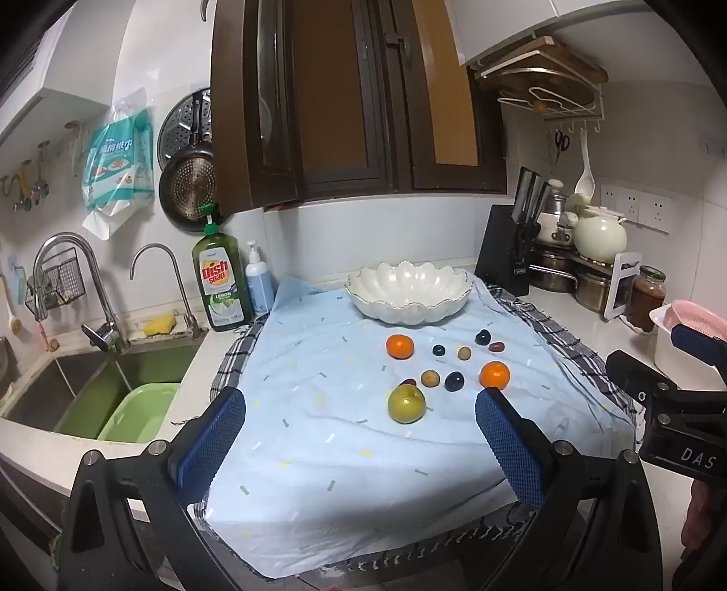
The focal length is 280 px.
Prompt: The surface at column 280, row 446 is less than 19 cm from camera, true?
Response: no

Prompt: What depth does the camera see the surface at column 367, row 518 at?
Response: Its depth is about 21.6 cm.

Prompt: distance camera the surface at column 298, row 445
Response: Roughly 30.2 cm from the viewpoint.

Prompt: Distance, the surface at column 367, row 518 to the surface at column 363, row 289?
Response: It comes to 52.5 cm.

Prompt: What's the distance to the surface at column 550, row 104 from the camera position?
Response: Close to 44.0 cm.

Prompt: Looking at this photo, what's the depth of the surface at column 363, row 289?
Response: About 67.8 cm.

Prompt: Depth check: is the surface at column 370, row 466 in front of the surface at column 369, row 355 from the camera's point of view?
Response: yes

